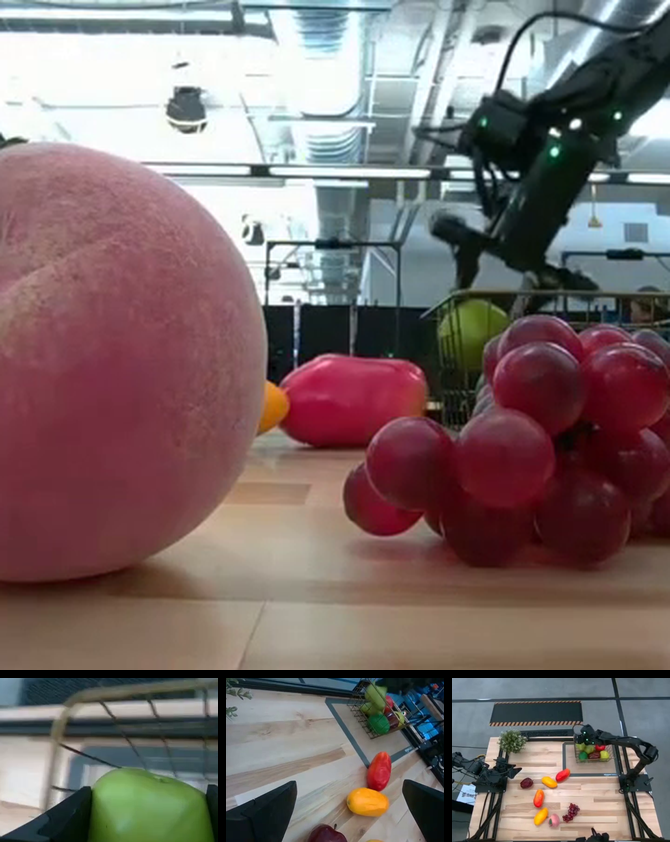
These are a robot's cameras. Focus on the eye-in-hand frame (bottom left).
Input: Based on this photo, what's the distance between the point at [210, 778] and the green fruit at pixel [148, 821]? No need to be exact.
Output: 7 inches
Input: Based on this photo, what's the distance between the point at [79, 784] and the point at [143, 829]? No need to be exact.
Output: 8 inches
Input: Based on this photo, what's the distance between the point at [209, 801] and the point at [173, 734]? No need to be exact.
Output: 6 inches
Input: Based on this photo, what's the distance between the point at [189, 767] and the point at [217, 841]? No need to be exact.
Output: 6 inches
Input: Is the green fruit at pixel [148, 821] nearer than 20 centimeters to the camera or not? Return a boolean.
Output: true
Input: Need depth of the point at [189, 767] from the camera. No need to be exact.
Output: 9 inches
